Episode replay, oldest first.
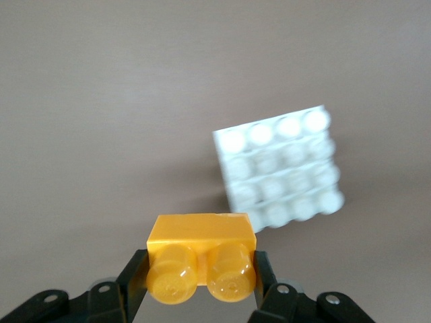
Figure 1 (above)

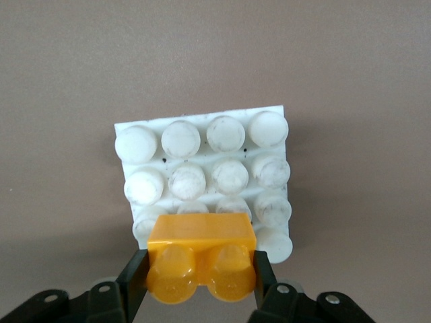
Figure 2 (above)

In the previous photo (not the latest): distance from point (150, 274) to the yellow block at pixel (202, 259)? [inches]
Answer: 1.2 inches
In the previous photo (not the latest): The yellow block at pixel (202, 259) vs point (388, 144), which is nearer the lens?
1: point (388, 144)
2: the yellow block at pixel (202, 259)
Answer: 2
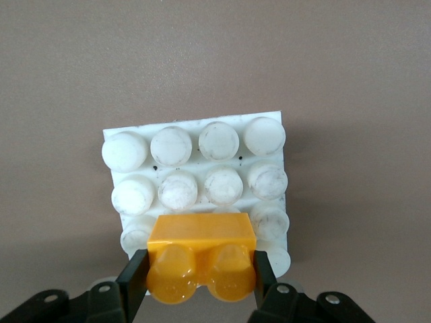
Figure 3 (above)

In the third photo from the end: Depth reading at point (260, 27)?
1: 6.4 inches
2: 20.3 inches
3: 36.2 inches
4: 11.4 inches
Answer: 4
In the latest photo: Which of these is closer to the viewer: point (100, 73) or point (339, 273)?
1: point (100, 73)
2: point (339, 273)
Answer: 1
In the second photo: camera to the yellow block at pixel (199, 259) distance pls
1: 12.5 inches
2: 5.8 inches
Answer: 2
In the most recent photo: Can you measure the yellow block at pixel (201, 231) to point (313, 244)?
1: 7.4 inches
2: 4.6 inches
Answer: 2
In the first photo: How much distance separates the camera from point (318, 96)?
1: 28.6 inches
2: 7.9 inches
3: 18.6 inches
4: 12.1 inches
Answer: 4
